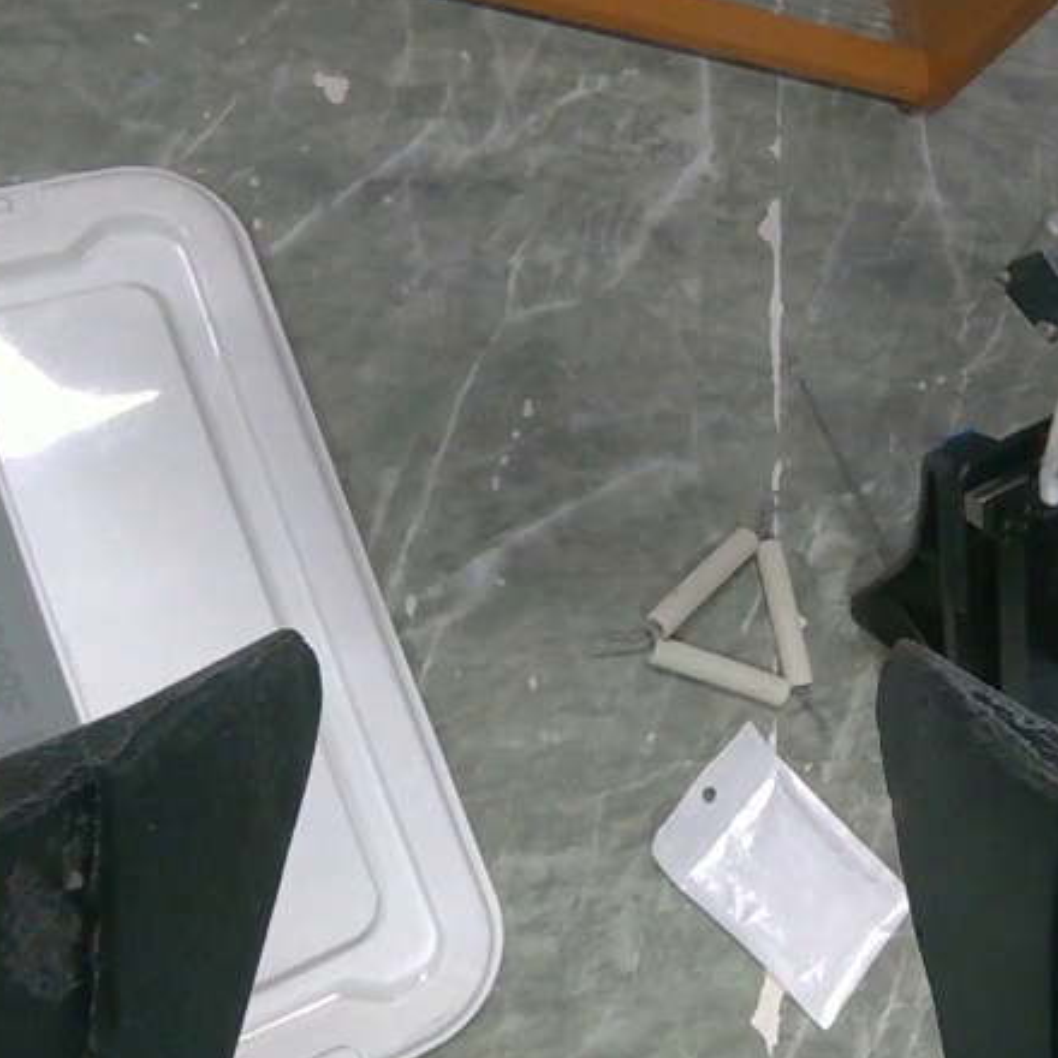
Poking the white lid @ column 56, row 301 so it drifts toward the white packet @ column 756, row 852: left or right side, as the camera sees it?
left
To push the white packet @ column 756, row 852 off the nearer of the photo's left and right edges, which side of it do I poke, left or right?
left
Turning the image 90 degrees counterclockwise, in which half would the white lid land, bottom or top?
bottom
